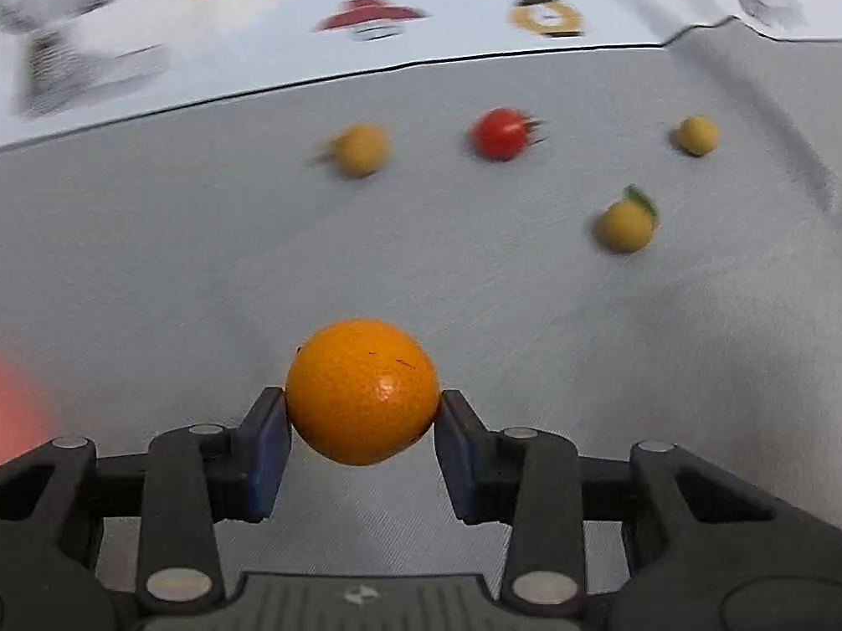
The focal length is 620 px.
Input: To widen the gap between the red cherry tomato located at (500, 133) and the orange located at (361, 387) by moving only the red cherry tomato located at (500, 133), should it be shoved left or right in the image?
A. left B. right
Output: B
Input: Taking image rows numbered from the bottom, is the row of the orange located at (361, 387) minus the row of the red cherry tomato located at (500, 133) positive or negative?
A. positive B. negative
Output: B
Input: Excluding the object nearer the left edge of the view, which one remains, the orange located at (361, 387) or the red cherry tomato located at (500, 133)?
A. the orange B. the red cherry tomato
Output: B
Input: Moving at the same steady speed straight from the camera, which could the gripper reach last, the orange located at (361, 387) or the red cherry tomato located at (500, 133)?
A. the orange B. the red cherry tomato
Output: B
